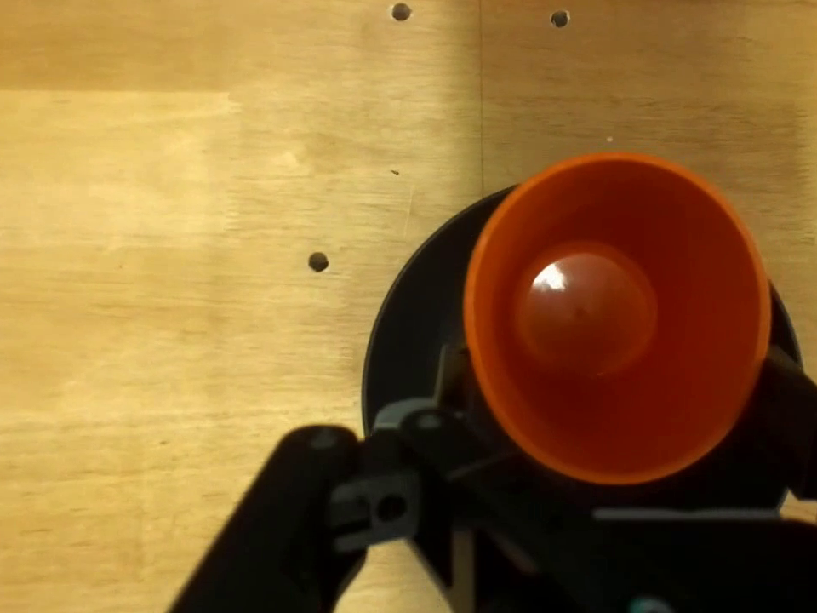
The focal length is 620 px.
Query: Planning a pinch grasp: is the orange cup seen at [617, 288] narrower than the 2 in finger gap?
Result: nope
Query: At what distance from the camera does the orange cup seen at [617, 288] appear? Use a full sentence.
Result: The estimated depth of the orange cup seen at [617, 288] from the camera is 8.6 in.
